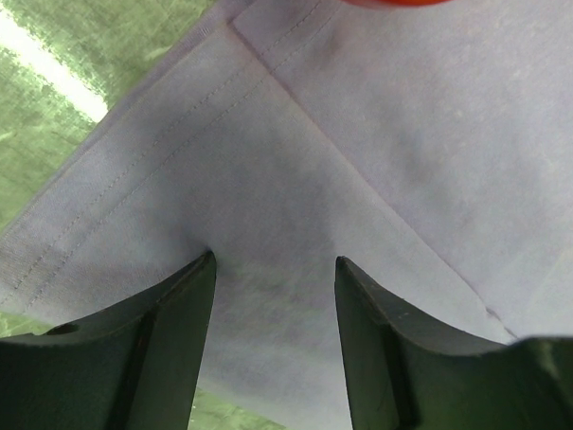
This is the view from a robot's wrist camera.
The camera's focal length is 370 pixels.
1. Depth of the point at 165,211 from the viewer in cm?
13.7
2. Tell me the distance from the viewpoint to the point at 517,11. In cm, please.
13.4
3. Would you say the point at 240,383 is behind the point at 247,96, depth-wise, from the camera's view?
yes
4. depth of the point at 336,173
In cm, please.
14.8
